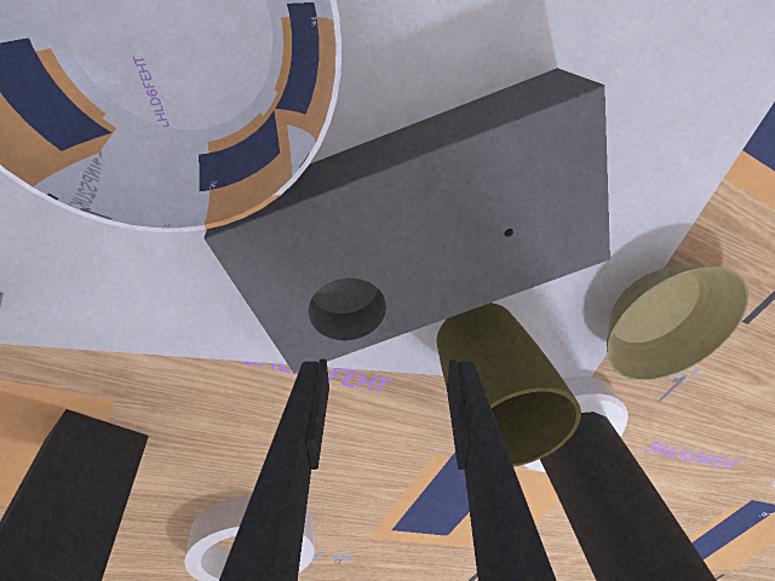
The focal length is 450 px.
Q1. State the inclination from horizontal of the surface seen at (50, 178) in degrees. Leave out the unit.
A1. 82

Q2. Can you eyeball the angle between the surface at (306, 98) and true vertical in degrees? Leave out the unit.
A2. 24

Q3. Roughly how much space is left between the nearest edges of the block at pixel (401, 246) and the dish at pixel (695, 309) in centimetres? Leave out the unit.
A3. 5

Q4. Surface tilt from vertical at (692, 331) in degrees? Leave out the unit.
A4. 35

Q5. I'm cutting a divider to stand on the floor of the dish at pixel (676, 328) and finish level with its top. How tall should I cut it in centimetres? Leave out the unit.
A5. 2

